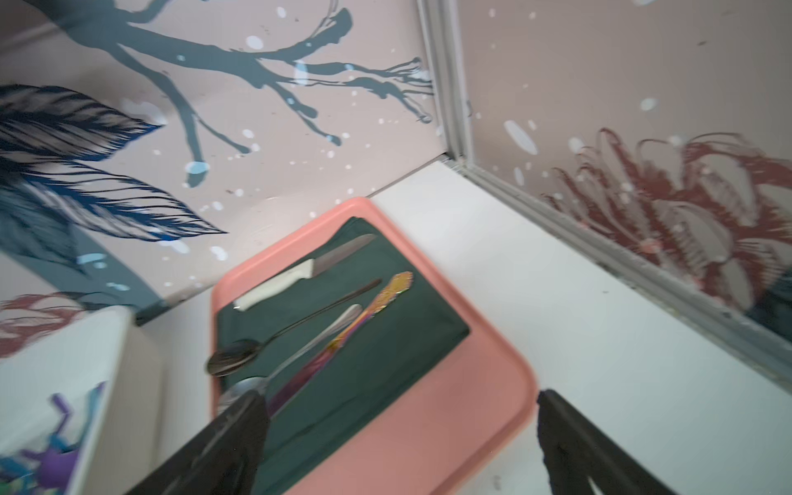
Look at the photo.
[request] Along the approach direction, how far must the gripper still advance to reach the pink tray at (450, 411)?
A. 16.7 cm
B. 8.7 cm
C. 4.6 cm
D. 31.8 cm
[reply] B
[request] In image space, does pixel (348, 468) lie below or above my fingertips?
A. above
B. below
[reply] B
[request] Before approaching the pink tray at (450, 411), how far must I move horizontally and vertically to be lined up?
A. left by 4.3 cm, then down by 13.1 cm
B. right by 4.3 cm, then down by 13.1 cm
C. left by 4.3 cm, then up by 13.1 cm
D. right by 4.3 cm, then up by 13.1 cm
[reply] B
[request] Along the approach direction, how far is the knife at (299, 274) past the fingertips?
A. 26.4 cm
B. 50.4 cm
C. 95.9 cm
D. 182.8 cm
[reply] A
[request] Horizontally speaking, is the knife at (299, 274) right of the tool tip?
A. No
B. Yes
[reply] A
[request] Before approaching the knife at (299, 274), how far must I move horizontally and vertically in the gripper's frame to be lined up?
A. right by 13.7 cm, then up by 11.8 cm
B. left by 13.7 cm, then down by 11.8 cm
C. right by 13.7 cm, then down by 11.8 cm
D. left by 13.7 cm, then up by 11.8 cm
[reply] B
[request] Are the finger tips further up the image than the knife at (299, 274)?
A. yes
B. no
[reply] B
